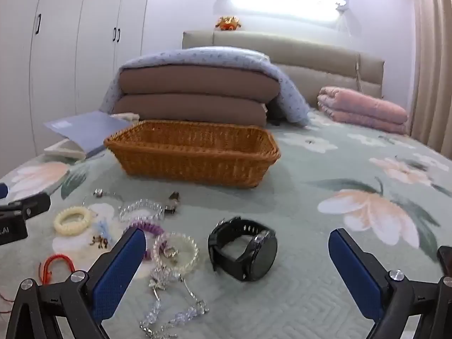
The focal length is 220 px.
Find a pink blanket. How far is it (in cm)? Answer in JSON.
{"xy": [350, 101], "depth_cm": 120.4}
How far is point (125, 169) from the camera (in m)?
0.339
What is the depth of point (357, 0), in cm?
148.4
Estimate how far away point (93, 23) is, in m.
1.071
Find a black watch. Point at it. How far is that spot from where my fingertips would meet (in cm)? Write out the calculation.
Where the fingertips would meet: pixel (240, 227), depth ≈ 12.9 cm
Black watch: pixel (252, 265), depth ≈ 16.4 cm
Forward = object depth − fingertip depth = 16.4 − 12.9 = 3.5 cm
Right of the fingertips ≈ 1.0 cm
Down from the fingertips ≈ 4.4 cm
Total distance = √(forward² + right² + down²) = √(3.5² + 1.0² + 4.4²) = 5.7 cm
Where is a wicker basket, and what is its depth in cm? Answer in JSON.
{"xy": [232, 155], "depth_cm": 29.8}
